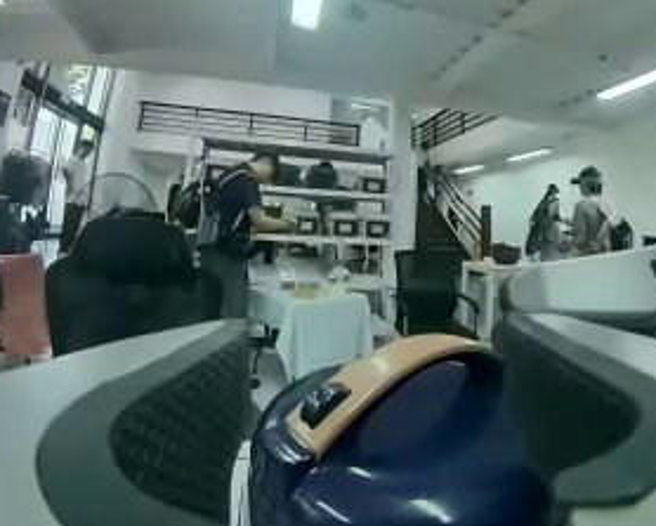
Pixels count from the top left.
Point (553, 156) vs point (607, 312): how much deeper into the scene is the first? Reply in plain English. I'd say 4.25 meters.
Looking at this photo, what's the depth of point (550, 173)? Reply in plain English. Roughly 4.48 meters from the viewpoint.
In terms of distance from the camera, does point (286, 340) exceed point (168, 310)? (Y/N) Y.
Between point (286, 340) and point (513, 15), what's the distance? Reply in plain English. The distance is about 2.94 meters.
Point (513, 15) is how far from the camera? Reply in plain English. It's about 2.11 meters away.
